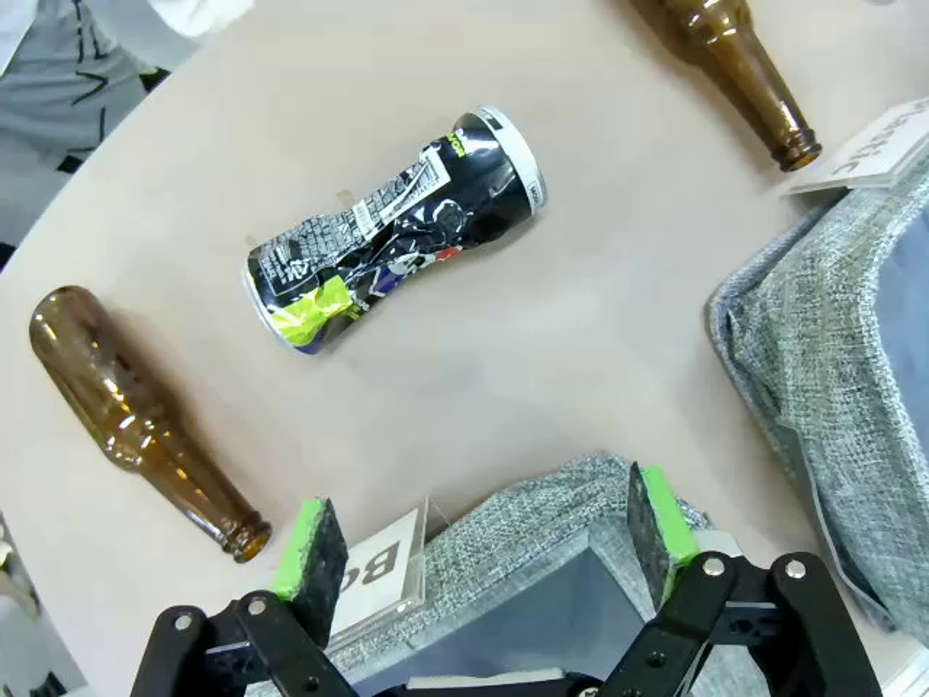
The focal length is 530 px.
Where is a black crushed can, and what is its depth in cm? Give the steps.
Pixel: (394, 231)
Opposite edges: (259, 317), (527, 146)
Size in pixels = sqrt((527 - 259)^2 + (317 - 146)^2) = 318 px
Physical size ≈ 13.1 cm
Depth = focal length * physical size / size in pixels = 530 * 13.1 / 318 = 21.8 cm
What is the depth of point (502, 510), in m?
0.193
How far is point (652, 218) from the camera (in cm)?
24.1
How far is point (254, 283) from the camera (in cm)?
20.7
